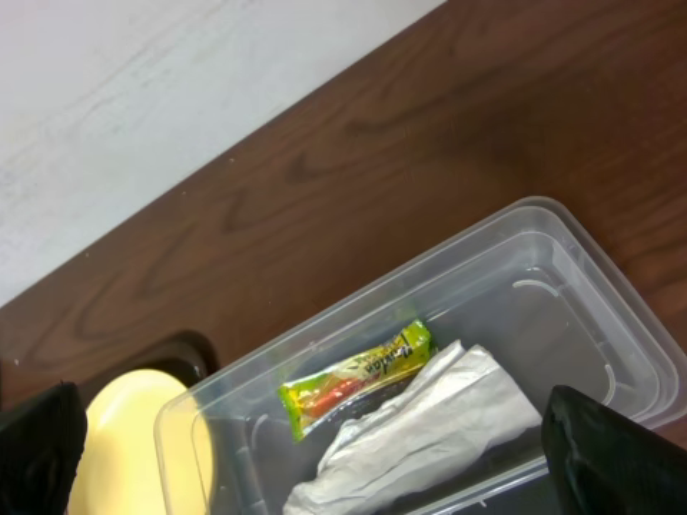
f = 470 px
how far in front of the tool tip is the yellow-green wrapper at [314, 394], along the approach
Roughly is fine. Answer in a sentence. The fingertips would come level with the yellow-green wrapper at [314, 394] after a forward move of 8 inches.
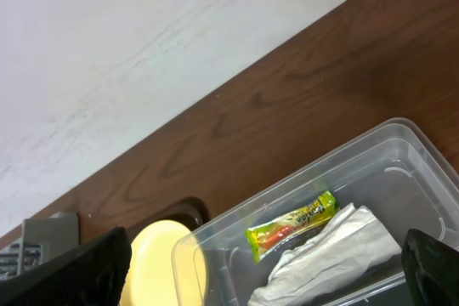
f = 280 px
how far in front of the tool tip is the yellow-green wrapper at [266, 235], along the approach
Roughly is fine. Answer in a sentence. The fingertips would come level with the yellow-green wrapper at [266, 235] after a forward move of 8 inches.
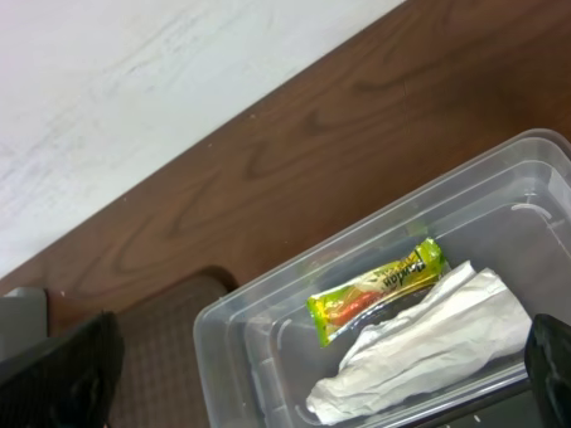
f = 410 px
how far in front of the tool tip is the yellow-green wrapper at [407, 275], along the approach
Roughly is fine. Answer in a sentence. The fingertips would come level with the yellow-green wrapper at [407, 275] after a forward move of 9 inches.
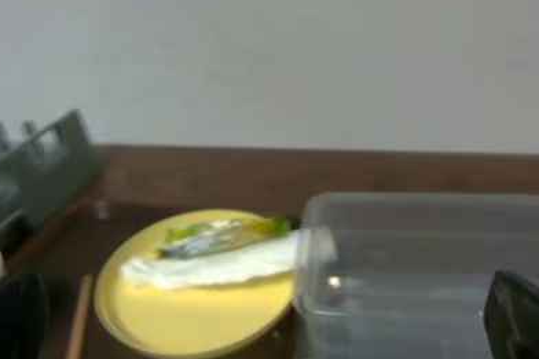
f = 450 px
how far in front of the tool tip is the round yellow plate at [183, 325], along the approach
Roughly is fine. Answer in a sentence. The fingertips would come level with the round yellow plate at [183, 325] after a forward move of 8 inches.
